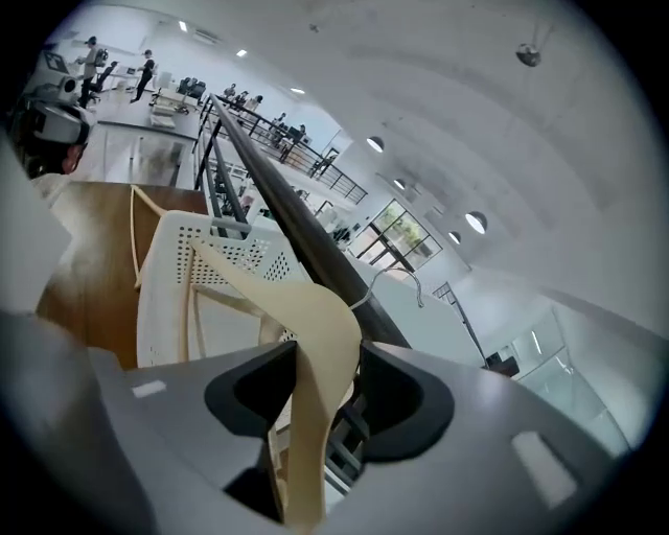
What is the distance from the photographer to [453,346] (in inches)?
52.35

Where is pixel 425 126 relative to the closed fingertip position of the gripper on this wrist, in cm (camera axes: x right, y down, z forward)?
(238.6, -344.0, 274.5)

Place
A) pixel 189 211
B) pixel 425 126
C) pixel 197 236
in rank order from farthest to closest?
pixel 425 126, pixel 189 211, pixel 197 236

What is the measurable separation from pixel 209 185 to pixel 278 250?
0.895 metres

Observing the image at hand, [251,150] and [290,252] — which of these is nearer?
[290,252]

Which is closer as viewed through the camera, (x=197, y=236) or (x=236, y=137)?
(x=197, y=236)

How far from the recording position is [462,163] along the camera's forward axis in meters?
2.861

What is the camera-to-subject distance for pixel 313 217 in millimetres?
349

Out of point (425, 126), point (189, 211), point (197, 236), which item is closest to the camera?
point (197, 236)

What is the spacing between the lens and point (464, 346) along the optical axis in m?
1.268

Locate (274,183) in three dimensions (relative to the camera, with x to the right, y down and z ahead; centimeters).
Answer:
(-15.1, -21.0, 38.1)

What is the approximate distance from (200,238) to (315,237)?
23.4 cm

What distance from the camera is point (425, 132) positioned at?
302.4 centimetres

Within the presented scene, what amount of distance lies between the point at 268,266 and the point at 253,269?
0.040m

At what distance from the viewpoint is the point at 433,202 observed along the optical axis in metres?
4.872

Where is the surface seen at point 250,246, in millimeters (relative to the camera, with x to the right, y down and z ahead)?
(-188, -37, 343)

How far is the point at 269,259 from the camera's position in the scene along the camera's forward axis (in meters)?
0.384

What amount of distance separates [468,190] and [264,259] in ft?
18.111

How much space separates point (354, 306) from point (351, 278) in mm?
52

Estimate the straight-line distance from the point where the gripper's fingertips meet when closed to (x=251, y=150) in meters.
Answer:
0.637

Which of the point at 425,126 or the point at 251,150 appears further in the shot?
the point at 425,126

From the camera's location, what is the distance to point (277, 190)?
370 millimetres

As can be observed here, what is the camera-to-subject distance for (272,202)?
0.375 m

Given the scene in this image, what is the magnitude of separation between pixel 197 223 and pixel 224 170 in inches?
26.55

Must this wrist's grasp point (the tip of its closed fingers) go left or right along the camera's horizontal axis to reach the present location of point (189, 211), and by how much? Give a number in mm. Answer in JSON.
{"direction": "left", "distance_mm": 520}

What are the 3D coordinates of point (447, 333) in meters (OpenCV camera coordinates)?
(1.253, 0.772, 1.373)
